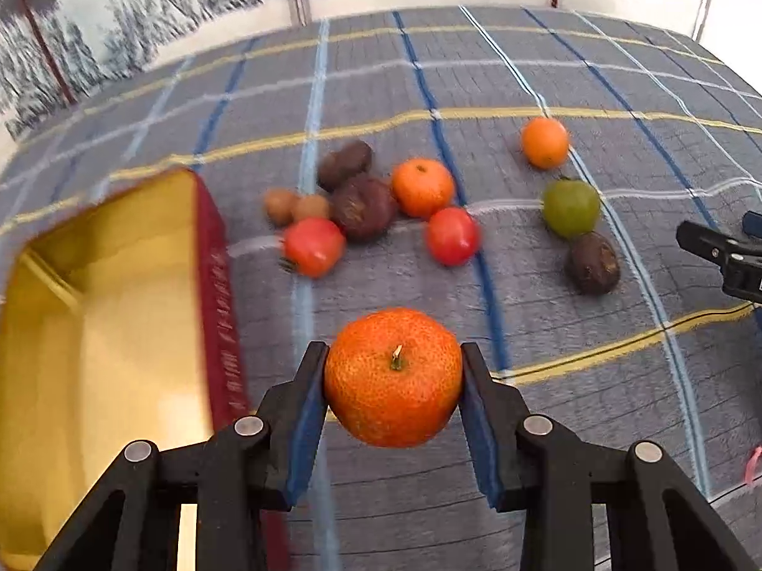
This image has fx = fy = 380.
the orange at (395, 364) - width = 37 millimeters
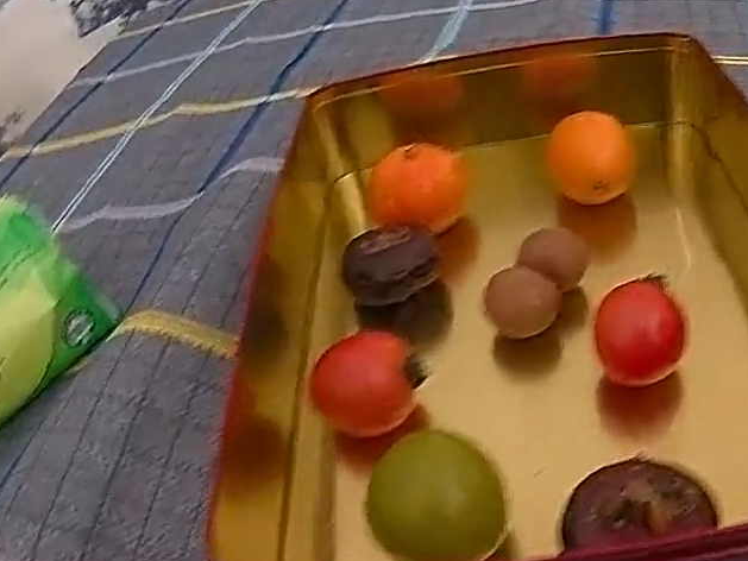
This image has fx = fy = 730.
the red fruit at (635, 323) - width = 28 millimeters
